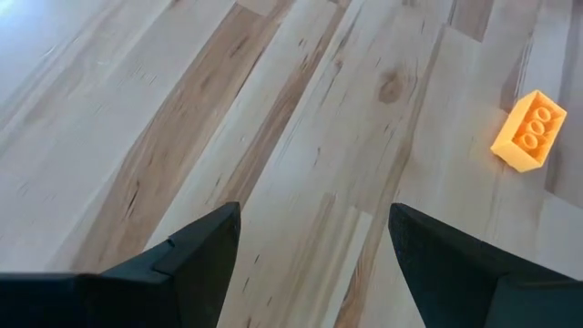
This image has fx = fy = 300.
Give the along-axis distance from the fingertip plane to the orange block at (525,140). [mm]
approximately 139 millimeters
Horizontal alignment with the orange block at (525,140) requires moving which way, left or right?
right
